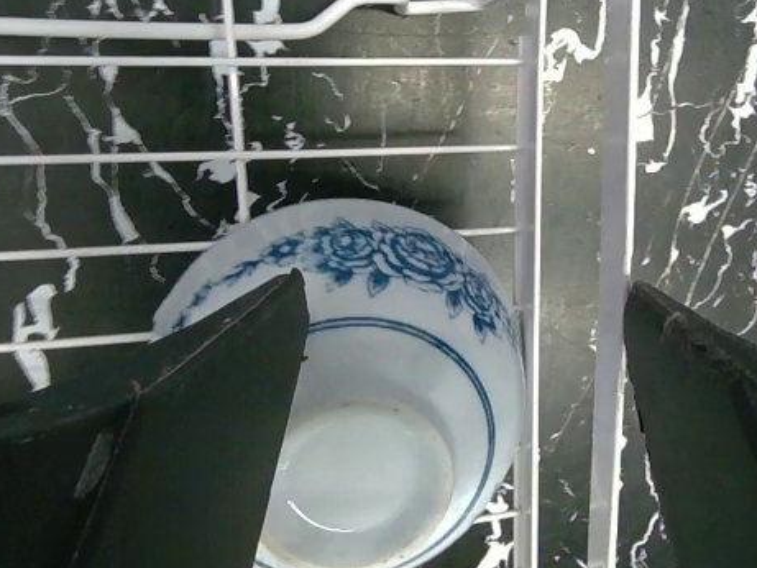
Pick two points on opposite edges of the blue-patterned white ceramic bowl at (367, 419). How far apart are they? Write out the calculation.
True size ≈ 9.9 cm
Opposite edges: (283, 208), (434, 556)
Size in pixels = √((434 − 283)² + (556 − 208)²) = 379 px
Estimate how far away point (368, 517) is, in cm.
15.8
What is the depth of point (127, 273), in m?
0.227
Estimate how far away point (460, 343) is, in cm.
16.2
